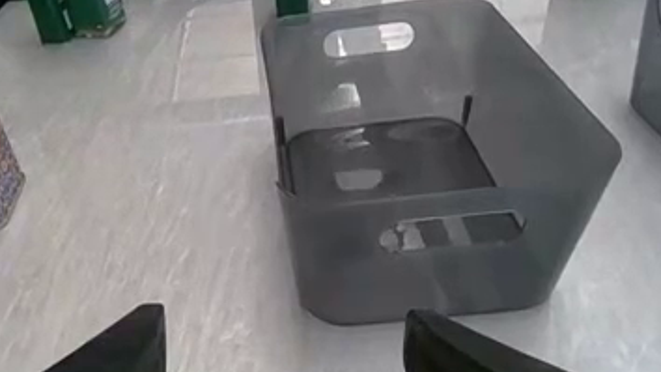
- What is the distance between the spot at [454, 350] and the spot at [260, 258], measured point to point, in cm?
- 25.3cm.
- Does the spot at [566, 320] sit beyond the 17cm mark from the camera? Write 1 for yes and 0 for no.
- 1
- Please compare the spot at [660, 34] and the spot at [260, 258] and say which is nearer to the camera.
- The spot at [260, 258].
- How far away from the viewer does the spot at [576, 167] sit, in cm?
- 28.8cm.
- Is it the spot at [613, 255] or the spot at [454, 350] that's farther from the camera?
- The spot at [613, 255].
